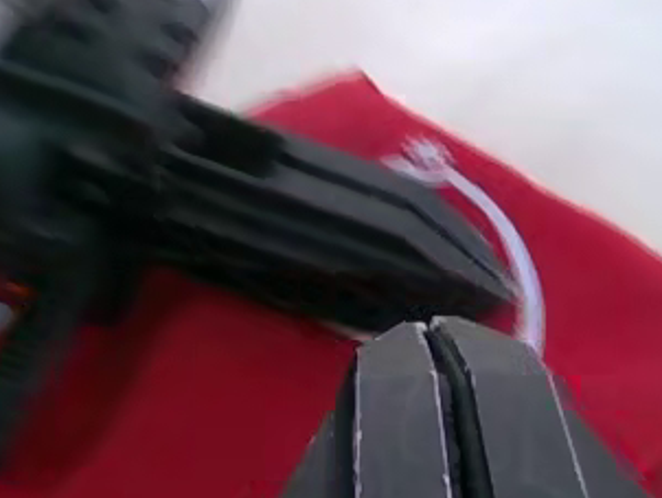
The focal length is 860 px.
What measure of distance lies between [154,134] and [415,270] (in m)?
0.057

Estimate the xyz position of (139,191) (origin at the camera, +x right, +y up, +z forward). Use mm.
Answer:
(-37, 11, 164)

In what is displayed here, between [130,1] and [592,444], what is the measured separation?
0.489ft

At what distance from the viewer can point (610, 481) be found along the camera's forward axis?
0.065 m

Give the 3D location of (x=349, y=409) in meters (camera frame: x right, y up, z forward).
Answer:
(0.002, -0.014, 0.073)

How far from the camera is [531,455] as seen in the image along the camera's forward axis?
0.066m

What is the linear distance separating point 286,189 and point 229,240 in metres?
0.015

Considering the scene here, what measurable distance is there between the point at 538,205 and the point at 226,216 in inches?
3.35

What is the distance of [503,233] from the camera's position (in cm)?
20.6

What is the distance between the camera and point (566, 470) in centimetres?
6.5

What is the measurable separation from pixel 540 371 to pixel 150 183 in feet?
0.342

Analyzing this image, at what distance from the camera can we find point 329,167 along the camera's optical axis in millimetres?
177

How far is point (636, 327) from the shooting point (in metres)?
0.194

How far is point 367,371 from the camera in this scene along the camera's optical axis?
3.02 inches

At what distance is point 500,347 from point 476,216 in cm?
13.2

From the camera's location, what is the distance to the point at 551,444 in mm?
67

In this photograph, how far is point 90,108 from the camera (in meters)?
0.159

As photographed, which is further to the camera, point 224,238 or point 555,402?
point 224,238

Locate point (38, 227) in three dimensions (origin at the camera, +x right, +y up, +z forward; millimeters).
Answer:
(-55, 4, 161)
